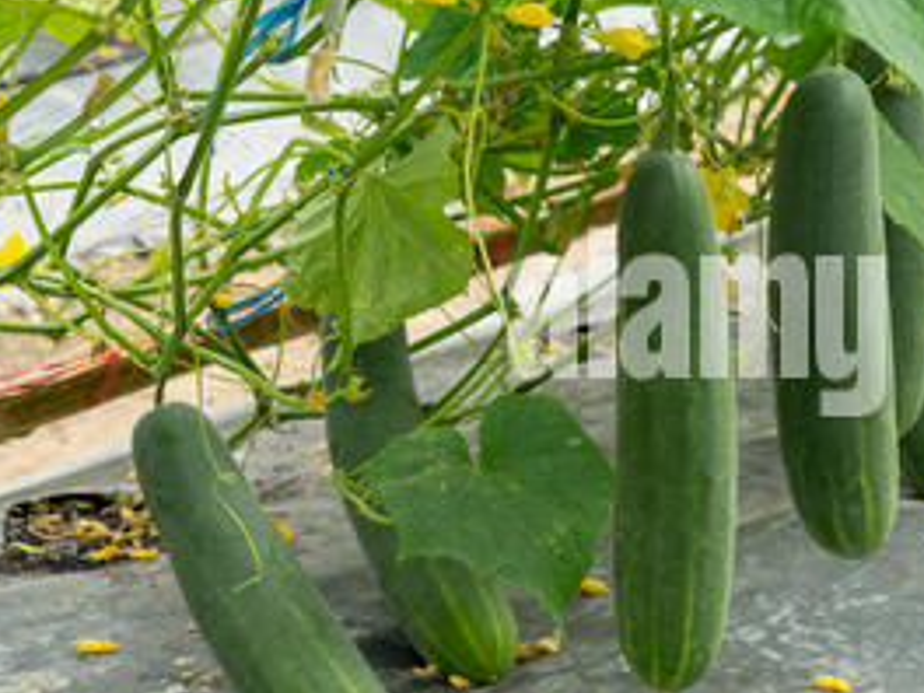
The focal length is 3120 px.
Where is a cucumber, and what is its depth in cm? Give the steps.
Pixel: (677, 442)
Edges: (677, 155), (677, 687)
Apparent size = 687 - 155 = 532 px
Actual size ≈ 21.5 cm
Distance from the camera = focal length · actual size / apparent size = 3120 · 21.5 / 532 = 126.1 cm
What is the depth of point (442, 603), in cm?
142.9
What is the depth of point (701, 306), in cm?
122.4
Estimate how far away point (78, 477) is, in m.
1.72
